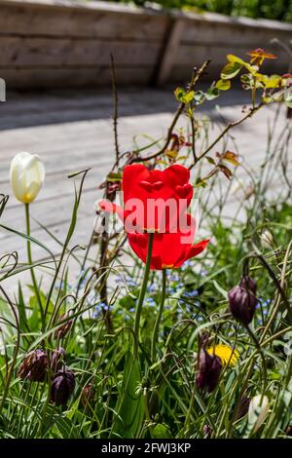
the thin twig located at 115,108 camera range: 1.31 m.
